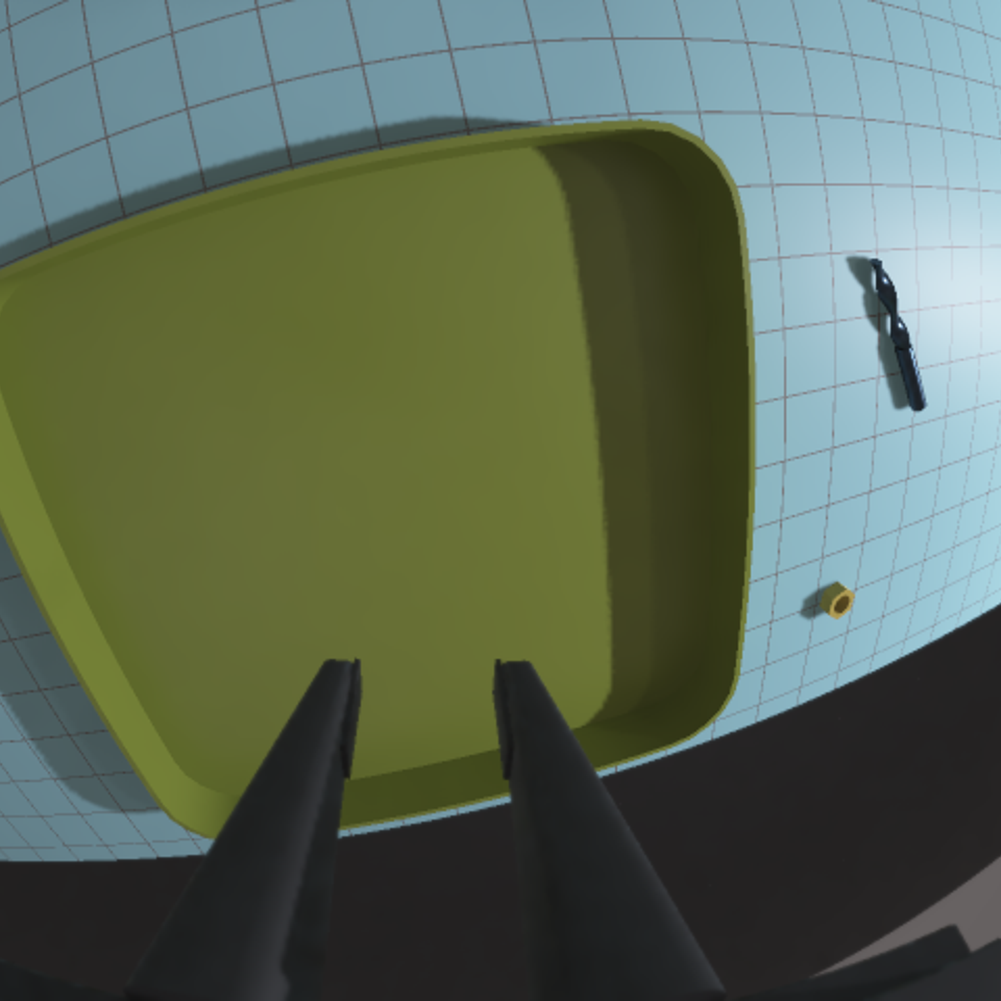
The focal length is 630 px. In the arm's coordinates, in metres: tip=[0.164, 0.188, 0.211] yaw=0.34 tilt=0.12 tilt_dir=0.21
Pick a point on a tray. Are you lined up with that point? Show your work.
Tray: pixel (386, 455)
Spot straight below the gripper: (388, 465)
Offset right in the picture ≈ -0.001 m
Offset up in the picture ≈ 0.003 m
Picture right, in the arm's axes = (cos(yaw), sin(yaw)) = (cos(0.34), sin(0.34)) = (0.943, 0.333)
Picture up, in the arm's axes = (-sin(yaw), cos(yaw)) = (-0.333, 0.943)
Move = offset right × picture right + offset up × picture up = -0.001 × (0.943, 0.333) + 0.003 × (-0.333, 0.943) = (-0.002, 0.002) m
New position = tip + move = (0.164, 0.188) + (-0.002, 0.002) = (0.162, 0.190) m
Length of the move = √((-0.002)² + 0.002²) = 0.003 m
Lined up (within 0.02 m)? 0.003 < 0.02, so yes
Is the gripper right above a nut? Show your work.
Nut: pixel (837, 599)
Spot straight below the gripper: (388, 465)
Offset right in the picture ≈ 0.218 m
Offset up in the picture ≈ -0.075 m
Picture right, in the arm's axes = (cos(yaw), sin(yaw)) = (cos(0.34), sin(0.34)) = (0.943, 0.333)
Picture up, in the arm's axes = (-sin(yaw), cos(yaw)) = (-0.333, 0.943)
Move = offset right × picture right + offset up × picture up = 0.218 × (0.943, 0.333) + (-0.075) × (-0.333, 0.943) = (0.231, 0.002) m
New position = tip + move = (0.164, 0.188) + (0.231, 0.002) = (0.395, 0.190) m
Length of the move = √(0.231² + 0.002²) = 0.231 m
Lined up (within 0.02 m)? 0.231 ≥ 0.02, so no
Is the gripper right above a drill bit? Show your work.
Drill bit: pixel (899, 338)
Spot straight below the gripper: (388, 465)
Offset right in the picture ≈ 0.222 m
Offset up in the picture ≈ 0.054 m
Picture right, in the arm's axes = (cos(yaw), sin(yaw)) = (cos(0.34), sin(0.34)) = (0.943, 0.333)
Picture up, in the arm's axes = (-sin(yaw), cos(yaw)) = (-0.333, 0.943)
Move = offset right × picture right + offset up × picture up = 0.222 × (0.943, 0.333) + 0.054 × (-0.333, 0.943) = (0.191, 0.125) m
New position = tip + move = (0.164, 0.188) + (0.191, 0.125) = (0.355, 0.313) m
Length of the move = √(0.191² + 0.125²) = 0.228 m
Lined up (within 0.02 m)? 0.228 ≥ 0.02, so no
